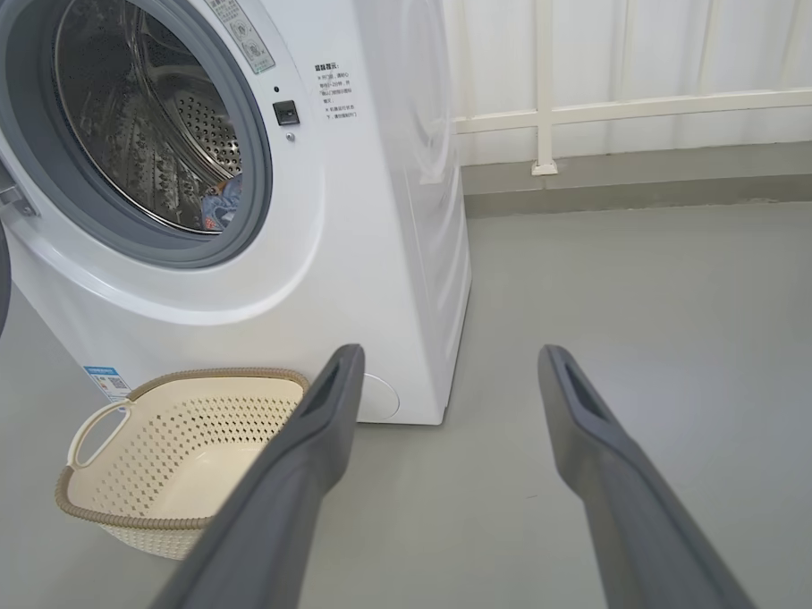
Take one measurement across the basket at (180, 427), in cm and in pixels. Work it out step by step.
Actual size ≈ 22.3 cm
Opposite edges: (104, 529), (224, 369)
Size in the image = sqrt((224 - 104)^2 + (529 - 369)^2) = 200 px
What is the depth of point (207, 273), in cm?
53.0
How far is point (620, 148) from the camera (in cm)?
120.9
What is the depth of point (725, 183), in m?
1.024
